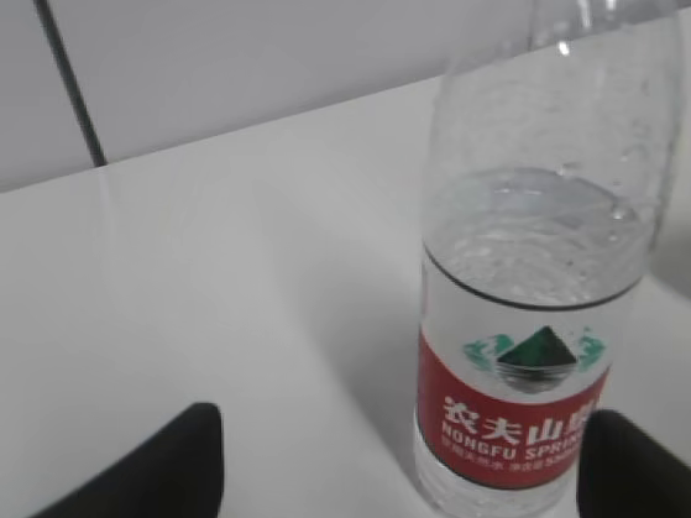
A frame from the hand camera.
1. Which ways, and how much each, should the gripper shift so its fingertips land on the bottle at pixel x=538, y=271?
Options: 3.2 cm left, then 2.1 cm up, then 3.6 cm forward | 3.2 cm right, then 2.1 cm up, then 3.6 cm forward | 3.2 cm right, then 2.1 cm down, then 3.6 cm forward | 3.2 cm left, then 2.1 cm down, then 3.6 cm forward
3.2 cm right, then 2.1 cm up, then 3.6 cm forward
